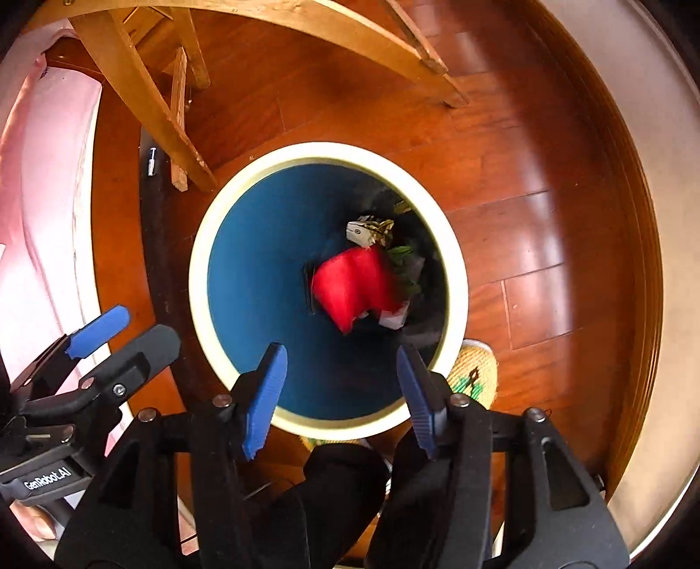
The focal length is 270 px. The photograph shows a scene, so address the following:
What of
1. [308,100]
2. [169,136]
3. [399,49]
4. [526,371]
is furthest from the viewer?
[308,100]

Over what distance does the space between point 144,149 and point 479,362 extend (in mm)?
936

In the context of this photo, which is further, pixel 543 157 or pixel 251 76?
pixel 251 76

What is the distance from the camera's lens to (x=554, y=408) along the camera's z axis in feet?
1.153

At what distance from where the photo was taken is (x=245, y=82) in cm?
47.5

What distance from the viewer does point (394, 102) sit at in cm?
38.7

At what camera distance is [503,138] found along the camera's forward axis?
1.111 ft

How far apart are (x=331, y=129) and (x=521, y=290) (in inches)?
16.57

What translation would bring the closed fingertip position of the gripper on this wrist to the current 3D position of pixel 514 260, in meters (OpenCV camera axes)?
(0.275, -0.063, 0.236)

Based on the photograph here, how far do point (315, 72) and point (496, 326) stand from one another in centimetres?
57.4

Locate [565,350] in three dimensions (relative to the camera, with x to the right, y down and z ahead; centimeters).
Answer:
(40.4, 13.2, 34.7)

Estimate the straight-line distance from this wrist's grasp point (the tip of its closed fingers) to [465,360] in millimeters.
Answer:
327

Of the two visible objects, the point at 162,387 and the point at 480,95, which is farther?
the point at 162,387

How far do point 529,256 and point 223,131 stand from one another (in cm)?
64.6

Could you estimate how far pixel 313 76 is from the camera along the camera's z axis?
42.5 centimetres

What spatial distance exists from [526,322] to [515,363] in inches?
3.02

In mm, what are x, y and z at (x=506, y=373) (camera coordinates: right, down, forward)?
(293, 171, 390)

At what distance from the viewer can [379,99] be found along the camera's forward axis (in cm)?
39.4

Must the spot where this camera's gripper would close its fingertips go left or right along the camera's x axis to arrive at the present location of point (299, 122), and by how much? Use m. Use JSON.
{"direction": "left", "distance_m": 0.077}

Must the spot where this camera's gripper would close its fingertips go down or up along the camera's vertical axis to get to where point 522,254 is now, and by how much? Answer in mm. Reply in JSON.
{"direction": "up", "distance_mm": 72}

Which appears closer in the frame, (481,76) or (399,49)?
(399,49)

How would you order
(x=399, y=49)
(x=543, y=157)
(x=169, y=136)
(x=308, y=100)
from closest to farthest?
(x=399, y=49)
(x=169, y=136)
(x=543, y=157)
(x=308, y=100)

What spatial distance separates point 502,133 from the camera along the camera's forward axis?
1.108ft

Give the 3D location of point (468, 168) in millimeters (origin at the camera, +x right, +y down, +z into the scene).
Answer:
(203, -171, 369)

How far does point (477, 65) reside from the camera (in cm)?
32.7

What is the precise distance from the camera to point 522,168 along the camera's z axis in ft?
1.106

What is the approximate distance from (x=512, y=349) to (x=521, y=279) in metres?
0.122
